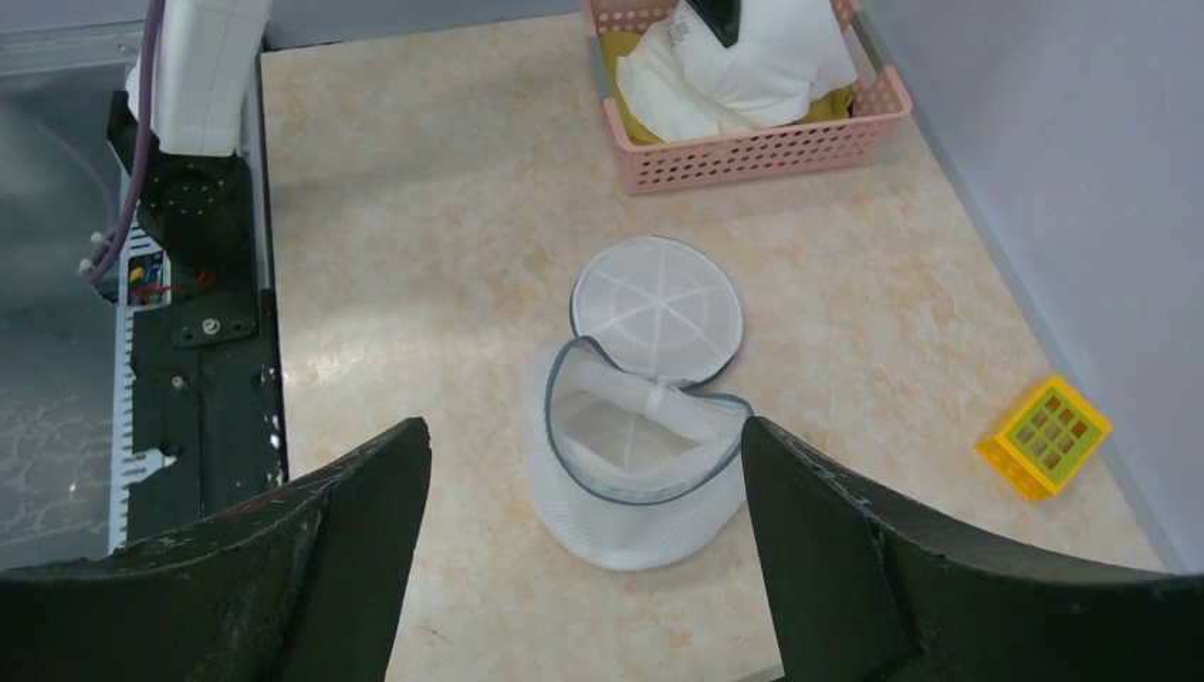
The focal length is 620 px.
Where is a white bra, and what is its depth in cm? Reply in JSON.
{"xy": [739, 64], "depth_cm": 54.4}
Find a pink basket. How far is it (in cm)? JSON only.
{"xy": [751, 159], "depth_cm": 61.3}
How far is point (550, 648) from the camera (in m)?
0.468
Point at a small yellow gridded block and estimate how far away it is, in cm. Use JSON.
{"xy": [1045, 439], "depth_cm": 52.7}
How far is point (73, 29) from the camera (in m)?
0.651
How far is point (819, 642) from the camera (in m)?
0.098
